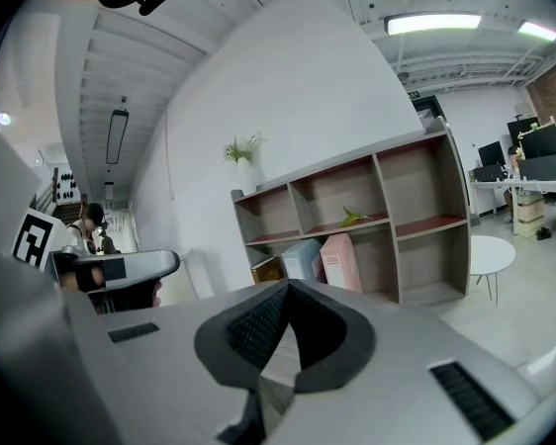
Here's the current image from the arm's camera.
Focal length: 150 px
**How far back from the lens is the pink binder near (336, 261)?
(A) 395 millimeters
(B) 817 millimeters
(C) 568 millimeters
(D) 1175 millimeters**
A

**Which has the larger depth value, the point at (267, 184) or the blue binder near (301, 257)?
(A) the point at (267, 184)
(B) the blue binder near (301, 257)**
A

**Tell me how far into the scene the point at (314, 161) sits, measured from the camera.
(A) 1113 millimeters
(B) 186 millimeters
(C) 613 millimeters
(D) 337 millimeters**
C

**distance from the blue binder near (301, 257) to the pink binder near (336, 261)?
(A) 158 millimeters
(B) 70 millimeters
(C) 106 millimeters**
C

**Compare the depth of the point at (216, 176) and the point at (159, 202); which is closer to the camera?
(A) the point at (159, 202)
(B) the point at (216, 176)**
B

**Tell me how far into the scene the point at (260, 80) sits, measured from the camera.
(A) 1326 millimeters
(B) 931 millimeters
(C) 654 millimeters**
C

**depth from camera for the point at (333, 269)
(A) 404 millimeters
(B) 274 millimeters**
A

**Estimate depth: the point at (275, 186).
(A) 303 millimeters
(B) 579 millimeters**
B

